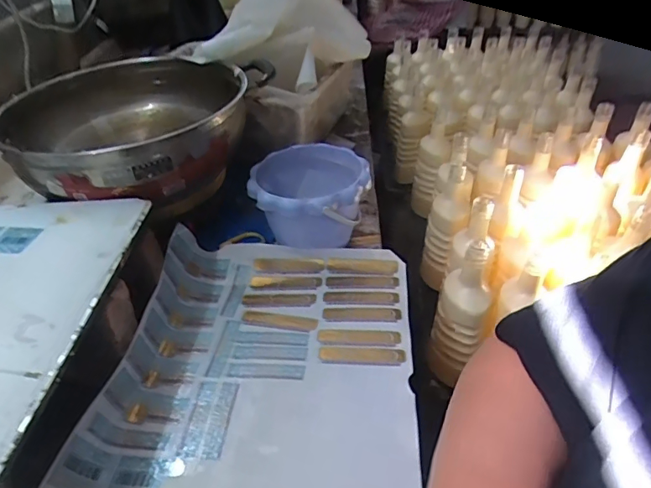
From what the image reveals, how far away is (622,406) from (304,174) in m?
0.529

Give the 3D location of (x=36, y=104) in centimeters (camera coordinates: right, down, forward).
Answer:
(-40.0, -19.3, 65.5)

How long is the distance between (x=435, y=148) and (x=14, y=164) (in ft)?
2.692

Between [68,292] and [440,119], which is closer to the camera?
[68,292]

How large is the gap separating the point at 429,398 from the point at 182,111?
1.997 feet

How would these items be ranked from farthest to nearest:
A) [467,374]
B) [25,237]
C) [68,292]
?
[25,237] → [68,292] → [467,374]

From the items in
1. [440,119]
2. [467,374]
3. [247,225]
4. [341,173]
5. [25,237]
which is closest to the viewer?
[467,374]

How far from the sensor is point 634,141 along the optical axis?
3.052 feet

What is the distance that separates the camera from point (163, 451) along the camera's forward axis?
1.472 ft

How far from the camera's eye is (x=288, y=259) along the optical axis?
2.087 ft

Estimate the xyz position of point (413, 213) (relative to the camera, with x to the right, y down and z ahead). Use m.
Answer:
(0.211, -0.074, 1.168)

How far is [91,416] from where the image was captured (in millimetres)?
445

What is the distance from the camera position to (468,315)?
67.9cm

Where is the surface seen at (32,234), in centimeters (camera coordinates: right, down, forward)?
(-32.0, -1.1, 51.6)

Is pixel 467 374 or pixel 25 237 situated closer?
pixel 467 374

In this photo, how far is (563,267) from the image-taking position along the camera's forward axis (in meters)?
0.695

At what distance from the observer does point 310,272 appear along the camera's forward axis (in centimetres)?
63.2

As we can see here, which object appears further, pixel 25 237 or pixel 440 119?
pixel 440 119

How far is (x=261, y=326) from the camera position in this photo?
0.560m

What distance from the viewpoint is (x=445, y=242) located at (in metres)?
0.892

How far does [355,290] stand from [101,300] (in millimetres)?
295

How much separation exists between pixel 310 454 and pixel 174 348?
0.203 m

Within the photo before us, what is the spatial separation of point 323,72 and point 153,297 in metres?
0.439
